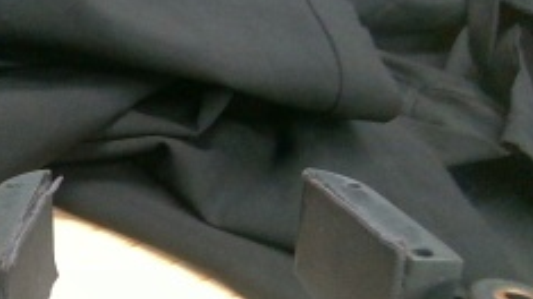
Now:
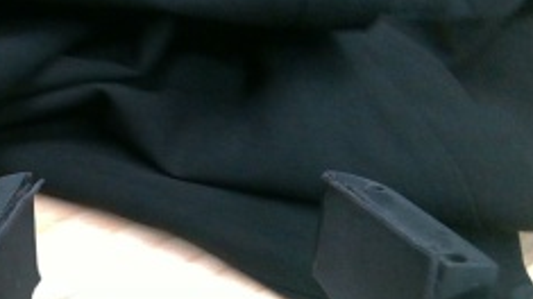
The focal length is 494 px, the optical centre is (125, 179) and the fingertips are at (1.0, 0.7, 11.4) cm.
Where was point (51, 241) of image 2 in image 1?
[107, 268]
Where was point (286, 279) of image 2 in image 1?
out of view
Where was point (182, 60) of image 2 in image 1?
[228, 126]
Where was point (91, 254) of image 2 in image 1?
[142, 283]
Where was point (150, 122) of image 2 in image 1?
[198, 176]
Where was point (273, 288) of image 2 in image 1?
out of view
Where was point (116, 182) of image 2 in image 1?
[167, 224]
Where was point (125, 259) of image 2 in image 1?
[166, 288]
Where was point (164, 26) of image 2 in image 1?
[223, 98]
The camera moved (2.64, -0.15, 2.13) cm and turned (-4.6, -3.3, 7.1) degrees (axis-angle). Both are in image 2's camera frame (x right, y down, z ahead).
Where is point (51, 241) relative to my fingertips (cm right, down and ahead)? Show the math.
Match in image 1: (107, 268)
Lens distortion: small
Without the rotation = (107, 268) rotated by (4.6, 3.3, -7.1) degrees = (144, 227)
Disparity in x = 144 - 51 = 93 px
Pixels from centre = 144 - 125 = 19 px
Depth = (focal length * move right - pixels from centre * move ahead) / disparity = (494 * 2.64 - 19 * 2.13) / 93 = (1304.16 - 40.47) / 93 = 1263.69 / 93 = 13.6 cm
Right of the camera = (x - centre x) * depth / focal length = (51 - 125) * 13.6 / 494 = -2.0 cm
Down from the camera = (y - centre y) * depth / focal length = (241 - 179) * 13.6 / 494 = 1.7 cm
Offset = (right, down, depth) - fingertips = (-2.0, 1.7, 13.6) - (1.0, 0.7, 11.4) = (-3.0, 1.0, 2.2) cm
Between the fingers? no
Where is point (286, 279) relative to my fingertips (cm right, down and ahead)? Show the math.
Match in image 1: out of view, so can't triangulate
Estimated depth ~ 12.9 cm
Right of the camera = (x - centre x) * depth / focal length = (286 - 125) * 12.9 / 494 = 4.2 cm
Down from the camera = (y - centre y) * depth / focal length = (279 - 179) * 12.9 / 494 = 2.6 cm
Offset = (right, down, depth) - fingertips = (4.2, 2.6, 12.9) - (1.0, 0.7, 11.4) = (3.2, 1.9, 1.5) cm
Between the fingers? no
